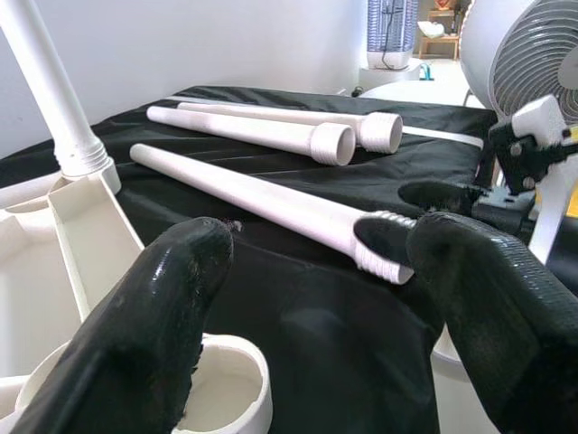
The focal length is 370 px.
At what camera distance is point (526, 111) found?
7.77 inches

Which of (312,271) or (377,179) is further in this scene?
(377,179)

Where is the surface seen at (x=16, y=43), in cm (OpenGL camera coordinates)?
(-23.2, 14.8, -30.5)

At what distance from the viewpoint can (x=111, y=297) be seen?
6.2 cm

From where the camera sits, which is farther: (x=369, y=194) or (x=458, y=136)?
(x=458, y=136)

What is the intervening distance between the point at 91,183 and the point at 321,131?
0.245 m

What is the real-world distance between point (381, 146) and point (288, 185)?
137mm

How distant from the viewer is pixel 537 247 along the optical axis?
0.207 metres

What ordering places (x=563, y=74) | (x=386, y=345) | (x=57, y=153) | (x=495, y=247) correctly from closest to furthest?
(x=495, y=247), (x=386, y=345), (x=57, y=153), (x=563, y=74)

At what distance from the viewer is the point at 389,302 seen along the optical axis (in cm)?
23.9

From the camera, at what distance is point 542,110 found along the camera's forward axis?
194 millimetres

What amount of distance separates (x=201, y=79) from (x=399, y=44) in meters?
0.673

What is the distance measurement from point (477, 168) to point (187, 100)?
509mm

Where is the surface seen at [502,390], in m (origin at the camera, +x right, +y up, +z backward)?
(0.039, -0.031, -0.066)

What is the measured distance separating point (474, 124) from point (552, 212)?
36.4cm

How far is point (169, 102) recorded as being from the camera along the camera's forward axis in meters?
0.686

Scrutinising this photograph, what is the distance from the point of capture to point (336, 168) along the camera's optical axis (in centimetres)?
40.6

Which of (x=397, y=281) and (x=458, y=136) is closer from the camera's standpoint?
(x=397, y=281)

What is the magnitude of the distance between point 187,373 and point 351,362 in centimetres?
15.4

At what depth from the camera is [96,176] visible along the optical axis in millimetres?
357

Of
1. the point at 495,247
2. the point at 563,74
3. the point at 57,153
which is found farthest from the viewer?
the point at 563,74

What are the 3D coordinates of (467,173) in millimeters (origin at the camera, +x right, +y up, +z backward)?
(196, 51, -404)

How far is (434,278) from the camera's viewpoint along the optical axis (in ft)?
0.292
